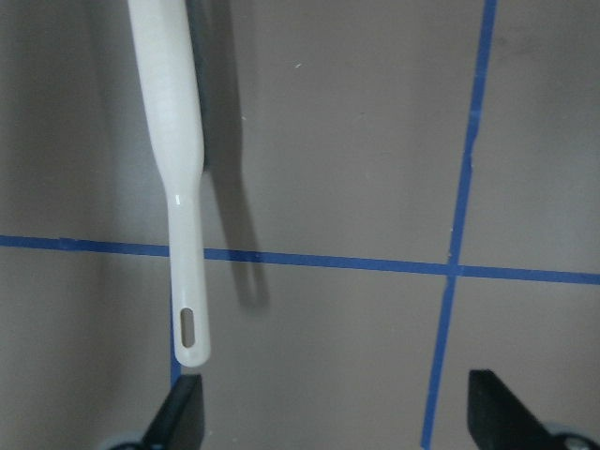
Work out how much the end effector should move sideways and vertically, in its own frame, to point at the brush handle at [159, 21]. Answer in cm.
Left 10.8 centimetres, then up 18.3 centimetres.

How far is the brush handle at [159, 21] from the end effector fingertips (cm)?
25.9 centimetres.

